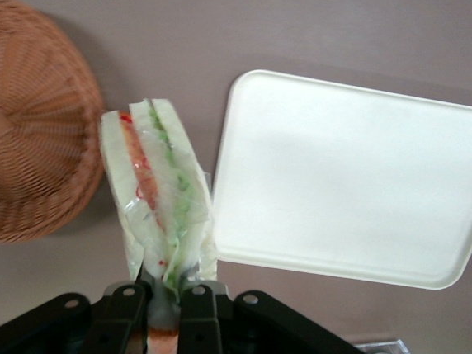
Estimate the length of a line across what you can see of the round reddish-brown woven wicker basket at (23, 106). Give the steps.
Physical size ≈ 27.5 cm
Edges: (23, 5), (23, 240)
Size in pixels = 240 − 5 = 235 px
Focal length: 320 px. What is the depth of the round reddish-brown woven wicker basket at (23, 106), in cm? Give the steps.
Distance = focal length × physical size / size in pixels = 320 × 27.5 / 235 = 37.4 cm
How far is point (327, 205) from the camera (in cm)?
44.2
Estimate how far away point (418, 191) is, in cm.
43.6
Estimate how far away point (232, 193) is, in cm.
43.6
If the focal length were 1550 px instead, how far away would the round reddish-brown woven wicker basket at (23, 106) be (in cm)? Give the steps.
Distance = focal length × physical size / size in pixels = 1550 × 27.5 / 235 = 181.4 cm
